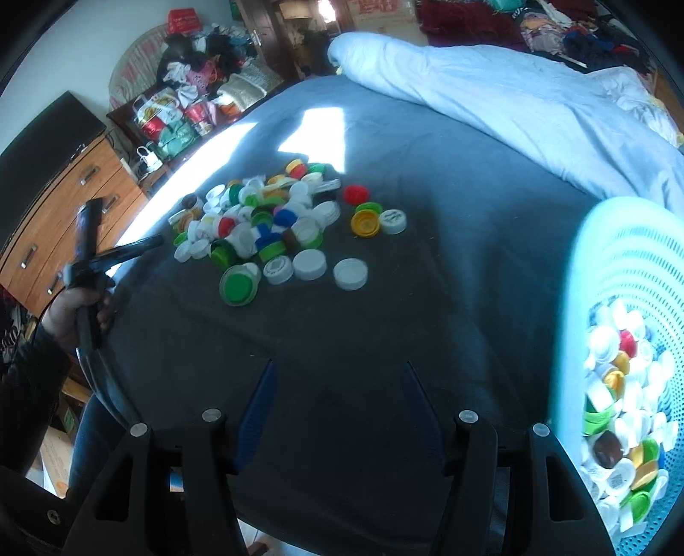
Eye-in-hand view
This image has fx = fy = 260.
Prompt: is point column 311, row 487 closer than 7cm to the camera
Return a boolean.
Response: False

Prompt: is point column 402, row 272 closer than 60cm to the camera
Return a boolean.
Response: True

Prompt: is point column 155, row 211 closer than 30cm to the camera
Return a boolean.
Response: False

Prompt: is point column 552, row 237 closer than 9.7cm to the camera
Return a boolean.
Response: False

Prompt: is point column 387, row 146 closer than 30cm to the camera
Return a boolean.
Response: False

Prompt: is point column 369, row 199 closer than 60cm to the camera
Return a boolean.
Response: True

